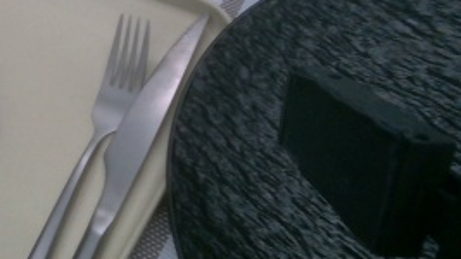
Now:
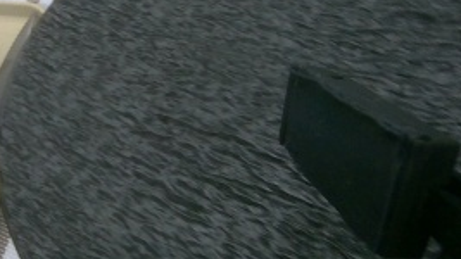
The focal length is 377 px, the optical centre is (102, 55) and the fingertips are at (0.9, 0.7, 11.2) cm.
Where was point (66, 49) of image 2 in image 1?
[258, 69]
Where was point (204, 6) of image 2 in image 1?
[447, 66]
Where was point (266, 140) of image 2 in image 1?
out of view
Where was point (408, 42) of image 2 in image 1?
out of view
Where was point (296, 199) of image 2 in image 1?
out of view
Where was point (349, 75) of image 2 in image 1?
out of view
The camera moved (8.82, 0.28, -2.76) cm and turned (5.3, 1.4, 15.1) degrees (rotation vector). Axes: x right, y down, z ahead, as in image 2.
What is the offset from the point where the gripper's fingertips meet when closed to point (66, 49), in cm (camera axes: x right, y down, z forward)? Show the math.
Match in image 1: (258, 69)
Lens distortion: small
With the camera's turn undone = (258, 69) rotated by (-5.3, -1.4, -15.1) degrees = (251, 64)
Disparity in x = 251 − 66 = 185 px
Pixels from centre = 251 − 102 = 149 px
Depth = (focal length × move right − pixels from centre × move ahead) / disparity = (377 × 8.82 − 149 × (-2.76)) / 185 = (3325.14 − (-411.24)) / 185 = 3736.38 / 185 = 20.2 cm
Right of the camera = (x − centre x) × depth / focal length = (66 − 102) × 20.2 / 377 = -1.9 cm
Down from the camera = (y − centre y) × depth / focal length = (49 − 55) × 20.2 / 377 = -0.3 cm
Offset = (right, down, depth) − fingertips = (-1.9, -0.3, 20.2) − (0.9, 0.7, 11.2) = (-2.8, -1.0, 9.0) cm
Would the fingertips close on that exact spot? no
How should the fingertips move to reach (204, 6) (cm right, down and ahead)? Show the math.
Match in image 1: (447, 66)
Lens distortion: small
With the camera's turn undone = (447, 66) rotated by (-5.3, -1.4, -15.1) degrees = (425, 13)
Disparity in x = 425 − 204 = 221 px
Pixels from centre = 425 − 102 = 323 px
Depth = (focal length × move right − pixels from centre × move ahead) / disparity = (377 × 8.82 − 323 × (-2.76)) / 221 = (3325.14 − (-891.48)) / 221 = 4216.62 / 221 = 19.1 cm
Right of the camera = (x − centre x) × depth / focal length = (204 − 102) × 19.1 / 377 = 5.2 cm
Down from the camera = (y − centre y) × depth / focal length = (6 − 55) × 19.1 / 377 = -2.5 cm
Offset = (right, down, depth) − fingertips = (5.2, -2.5, 19.1) − (0.9, 0.7, 11.2) = (4.3, -3.2, 7.9) cm
Would the fingertips close on that exact spot? no
